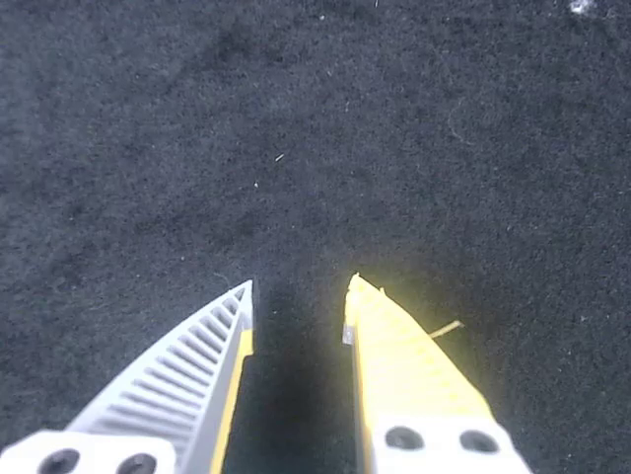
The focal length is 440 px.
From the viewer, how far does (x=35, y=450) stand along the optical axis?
68 millimetres

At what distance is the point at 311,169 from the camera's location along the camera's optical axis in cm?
15.3

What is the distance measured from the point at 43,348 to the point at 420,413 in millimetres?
119

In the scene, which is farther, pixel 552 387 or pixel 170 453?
pixel 552 387

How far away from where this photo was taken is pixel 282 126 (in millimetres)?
151

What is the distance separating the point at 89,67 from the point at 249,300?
0.089 metres

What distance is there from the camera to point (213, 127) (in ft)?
0.481

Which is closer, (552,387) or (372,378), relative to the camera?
(372,378)

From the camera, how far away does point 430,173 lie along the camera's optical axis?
0.161 metres

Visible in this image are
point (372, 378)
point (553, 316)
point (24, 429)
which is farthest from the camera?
point (553, 316)

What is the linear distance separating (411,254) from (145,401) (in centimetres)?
10.5

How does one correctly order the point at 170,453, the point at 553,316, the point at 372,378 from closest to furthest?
the point at 170,453 → the point at 372,378 → the point at 553,316

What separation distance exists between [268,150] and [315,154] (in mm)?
16

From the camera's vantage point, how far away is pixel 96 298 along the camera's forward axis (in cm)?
14.2

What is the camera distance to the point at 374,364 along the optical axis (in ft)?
0.316

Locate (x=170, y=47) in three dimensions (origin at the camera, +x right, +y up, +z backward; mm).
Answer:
(-46, 60, -143)

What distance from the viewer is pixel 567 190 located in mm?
172

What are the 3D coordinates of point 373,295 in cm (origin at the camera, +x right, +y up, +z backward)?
(1.7, -1.7, -12.7)

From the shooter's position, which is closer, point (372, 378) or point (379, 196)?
point (372, 378)

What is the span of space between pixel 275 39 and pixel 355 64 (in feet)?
0.093

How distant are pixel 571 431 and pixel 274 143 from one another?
161 millimetres

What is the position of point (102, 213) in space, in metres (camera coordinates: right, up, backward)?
(-0.067, 0.007, -0.141)

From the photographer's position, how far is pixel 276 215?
0.151 m
